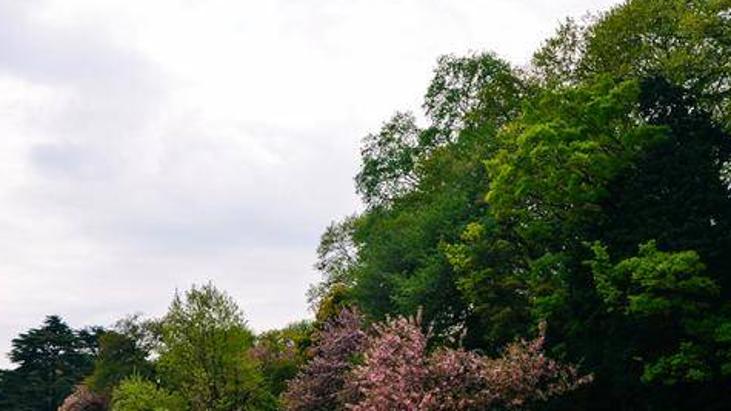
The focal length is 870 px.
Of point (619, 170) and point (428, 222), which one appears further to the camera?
point (428, 222)

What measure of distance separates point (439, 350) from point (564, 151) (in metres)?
11.2

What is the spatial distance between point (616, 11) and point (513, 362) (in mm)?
15371

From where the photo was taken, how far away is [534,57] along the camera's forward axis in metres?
41.1

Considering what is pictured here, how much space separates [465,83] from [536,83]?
1132 centimetres

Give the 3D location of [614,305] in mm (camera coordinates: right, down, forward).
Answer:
(9125, 3664, 32346)

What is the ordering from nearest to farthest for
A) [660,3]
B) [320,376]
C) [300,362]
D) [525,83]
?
[660,3] → [525,83] → [320,376] → [300,362]

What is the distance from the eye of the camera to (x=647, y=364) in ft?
106

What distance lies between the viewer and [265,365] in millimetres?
77916

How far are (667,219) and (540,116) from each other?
6.79 metres

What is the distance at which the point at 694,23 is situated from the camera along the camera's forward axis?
2990cm

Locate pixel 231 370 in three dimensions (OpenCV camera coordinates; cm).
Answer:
(-890, 1094, 5758)

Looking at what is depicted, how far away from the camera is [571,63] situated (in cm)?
4006

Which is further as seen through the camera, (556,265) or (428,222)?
(428,222)

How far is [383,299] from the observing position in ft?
164

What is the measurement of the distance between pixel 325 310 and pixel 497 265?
2899 cm

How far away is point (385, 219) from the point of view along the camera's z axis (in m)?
57.3

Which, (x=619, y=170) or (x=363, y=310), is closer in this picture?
(x=619, y=170)

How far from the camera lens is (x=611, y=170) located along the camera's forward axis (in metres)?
34.0

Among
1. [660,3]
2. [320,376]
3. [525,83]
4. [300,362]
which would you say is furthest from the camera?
[300,362]

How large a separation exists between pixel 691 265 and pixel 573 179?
6.41 m

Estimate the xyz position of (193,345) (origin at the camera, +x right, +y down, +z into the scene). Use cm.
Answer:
(-1133, 921, 5686)

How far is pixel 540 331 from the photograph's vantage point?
121 ft
